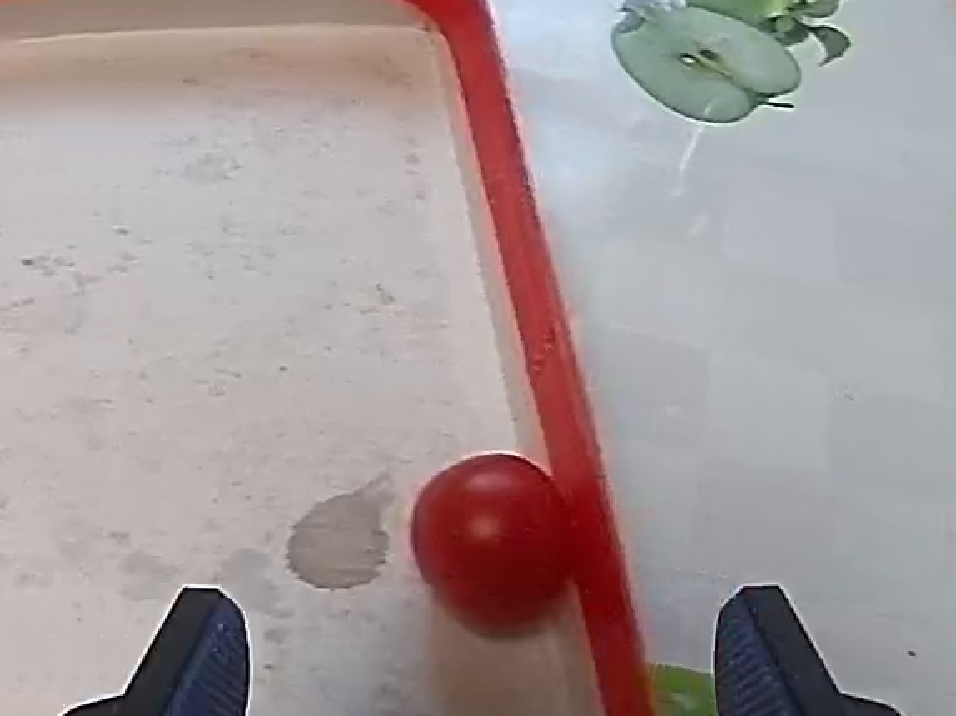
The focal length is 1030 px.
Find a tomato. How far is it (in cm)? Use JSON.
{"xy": [488, 527], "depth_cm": 17.9}
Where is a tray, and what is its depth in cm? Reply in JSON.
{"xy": [52, 270], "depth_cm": 22.9}
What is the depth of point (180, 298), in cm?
22.9
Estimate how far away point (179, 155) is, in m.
0.255
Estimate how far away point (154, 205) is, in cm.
24.4
